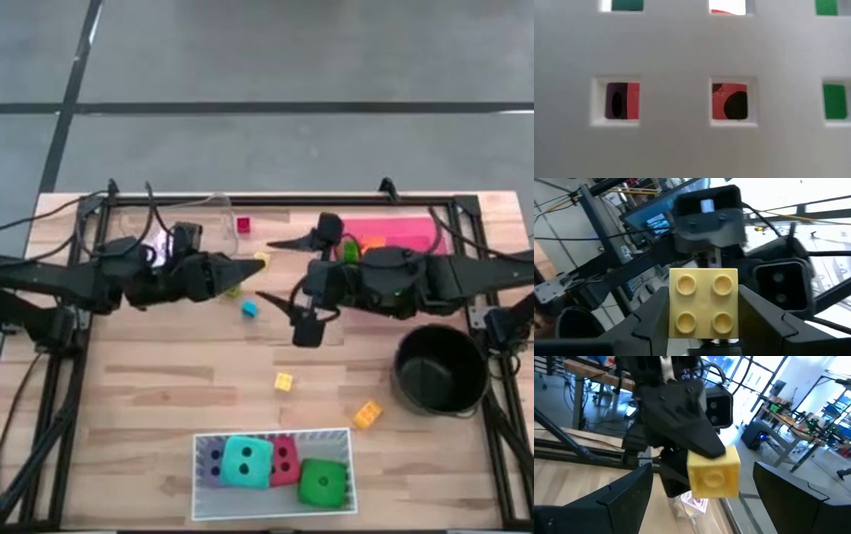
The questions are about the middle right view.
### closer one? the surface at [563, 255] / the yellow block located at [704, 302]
the yellow block located at [704, 302]

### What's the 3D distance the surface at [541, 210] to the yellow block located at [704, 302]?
311 cm

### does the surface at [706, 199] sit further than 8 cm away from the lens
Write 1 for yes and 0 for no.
1

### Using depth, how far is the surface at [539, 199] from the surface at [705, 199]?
322 cm

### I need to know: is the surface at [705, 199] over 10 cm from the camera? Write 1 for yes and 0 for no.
1

